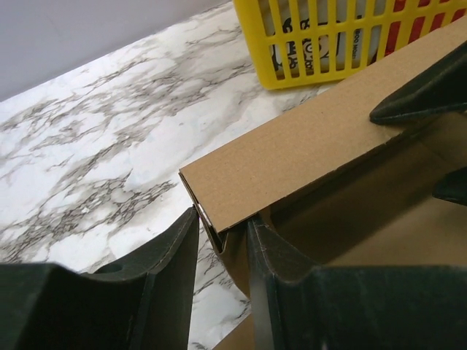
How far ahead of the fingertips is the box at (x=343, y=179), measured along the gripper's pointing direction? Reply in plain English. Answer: For the fingertips to be even with the box, the arm must advance 2.5 inches.
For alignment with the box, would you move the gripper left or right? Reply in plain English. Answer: The box lies to the gripper's right.
